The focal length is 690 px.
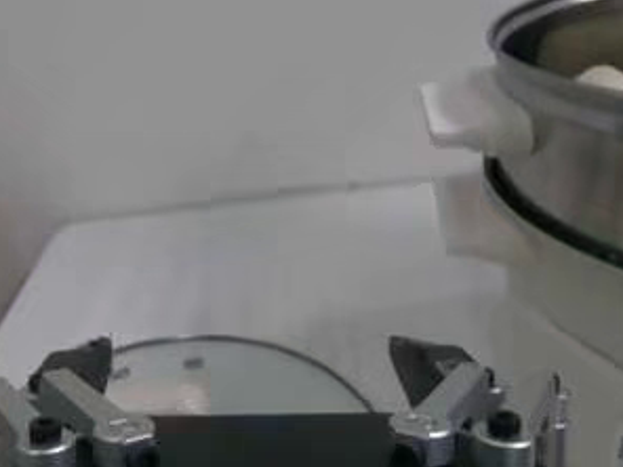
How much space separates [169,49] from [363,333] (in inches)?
13.42

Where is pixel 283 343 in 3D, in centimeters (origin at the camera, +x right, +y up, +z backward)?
(-2.3, -8.1, -52.1)

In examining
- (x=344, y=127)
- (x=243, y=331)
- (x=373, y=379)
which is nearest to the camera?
(x=373, y=379)

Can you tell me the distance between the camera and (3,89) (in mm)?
669

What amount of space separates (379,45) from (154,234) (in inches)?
11.50

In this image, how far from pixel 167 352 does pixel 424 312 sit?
19.4 cm

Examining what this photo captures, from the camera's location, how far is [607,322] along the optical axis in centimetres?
32.4

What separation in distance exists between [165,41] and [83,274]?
241mm

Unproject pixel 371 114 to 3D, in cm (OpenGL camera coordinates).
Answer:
(5.9, 12.2, -71.3)

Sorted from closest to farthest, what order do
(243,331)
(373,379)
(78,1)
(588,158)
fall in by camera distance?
(588,158) < (373,379) < (243,331) < (78,1)

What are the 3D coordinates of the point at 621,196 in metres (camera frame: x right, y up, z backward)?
(0.122, 0.015, -0.292)

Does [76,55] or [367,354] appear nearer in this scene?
[367,354]

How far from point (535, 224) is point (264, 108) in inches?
16.19

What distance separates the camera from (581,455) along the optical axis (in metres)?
0.37

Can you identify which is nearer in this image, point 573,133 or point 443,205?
point 573,133

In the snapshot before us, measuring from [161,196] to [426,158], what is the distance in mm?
284

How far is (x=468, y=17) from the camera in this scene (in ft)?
2.21

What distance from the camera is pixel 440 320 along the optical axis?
0.53m

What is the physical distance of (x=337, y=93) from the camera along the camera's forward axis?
0.70 meters

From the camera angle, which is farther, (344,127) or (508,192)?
(344,127)

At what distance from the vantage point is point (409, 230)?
2.147 ft

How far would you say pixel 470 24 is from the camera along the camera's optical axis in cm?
67.7

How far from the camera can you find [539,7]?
42.9 centimetres
